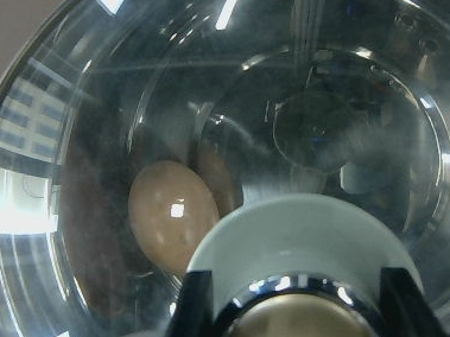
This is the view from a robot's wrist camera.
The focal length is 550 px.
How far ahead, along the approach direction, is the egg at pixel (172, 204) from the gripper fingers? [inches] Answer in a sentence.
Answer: For the fingertips to be even with the egg at pixel (172, 204), the arm must advance 3.8 in.
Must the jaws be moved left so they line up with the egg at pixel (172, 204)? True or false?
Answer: True.
